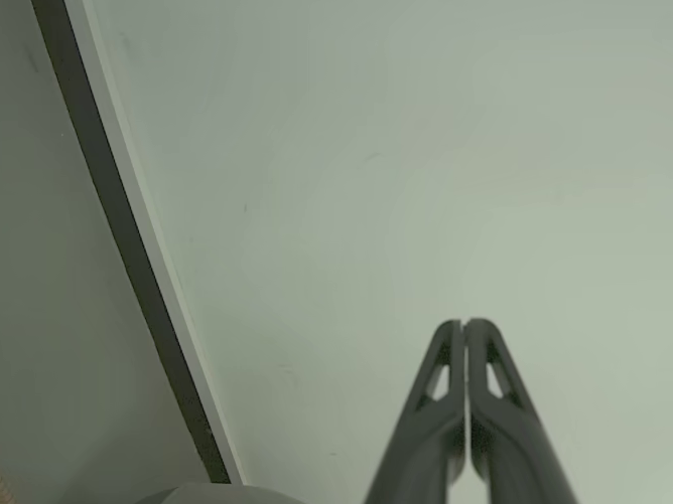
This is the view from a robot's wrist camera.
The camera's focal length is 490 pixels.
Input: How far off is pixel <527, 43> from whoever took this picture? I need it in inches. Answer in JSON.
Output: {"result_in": 20.9}
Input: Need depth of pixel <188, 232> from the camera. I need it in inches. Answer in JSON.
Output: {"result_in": 29.6}
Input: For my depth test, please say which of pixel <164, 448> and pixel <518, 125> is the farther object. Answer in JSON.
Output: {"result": "pixel <164, 448>"}
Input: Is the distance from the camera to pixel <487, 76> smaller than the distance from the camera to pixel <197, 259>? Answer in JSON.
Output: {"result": true}
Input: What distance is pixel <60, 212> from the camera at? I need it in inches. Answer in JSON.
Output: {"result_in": 27.4}
